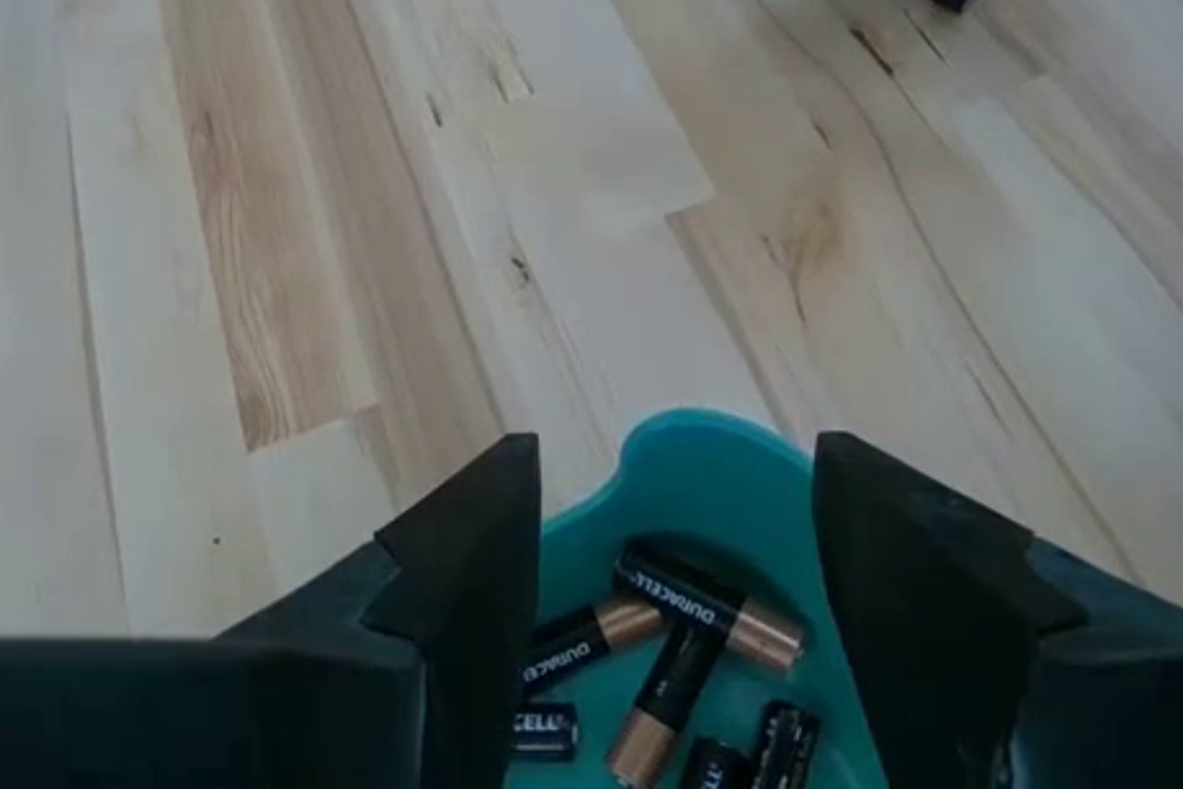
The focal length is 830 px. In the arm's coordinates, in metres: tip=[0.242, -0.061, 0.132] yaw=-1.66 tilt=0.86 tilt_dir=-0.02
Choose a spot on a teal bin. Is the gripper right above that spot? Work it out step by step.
Teal bin: at (710, 483)
Going straight down, the gripper lands at: (674, 624)
Error right in the image: about 0.009 m
Error up in the image: about 0.025 m
Image right, in the arm's axes = (cos(yaw), sin(yaw)) = (cos(-1.66), sin(-1.66)) = (-0.089, -0.996)
Image up, in the arm's axes = (-sin(yaw), cos(yaw)) = (0.996, -0.089)
Move = error right * image right + error up * image up = 0.009 * (-0.089, -0.996) + 0.025 * (0.996, -0.089) = (0.024, -0.011) m
New position = tip + move = (0.242, -0.061) + (0.024, -0.011) = (0.266, -0.072) m
Distance to move = sqrt(0.024^2 + (-0.011)^2) = 0.026 m
Lined up (within 0.02 m)? 0.026 >= 0.02, so no
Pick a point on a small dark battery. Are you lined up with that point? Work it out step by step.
Small dark battery: at (542, 723)
Going straight down, the gripper lands at: (674, 624)
Error right in the image: about -0.035 m
Error up in the image: about -0.022 m
Image right, in the arm's axes = (cos(yaw), sin(yaw)) = (cos(-1.66), sin(-1.66)) = (-0.089, -0.996)
Image up, in the arm's axes = (-sin(yaw), cos(yaw)) = (0.996, -0.089)
Move = error right * image right + error up * image up = -0.035 * (-0.089, -0.996) + (-0.022) * (0.996, -0.089) = (-0.019, 0.037) m
New position = tip + move = (0.242, -0.061) + (-0.019, 0.037) = (0.223, -0.024) m
Distance to move = sqrt((-0.019)^2 + 0.037^2) = 0.042 m
Lined up (within 0.02 m)? 0.042 >= 0.02, so no
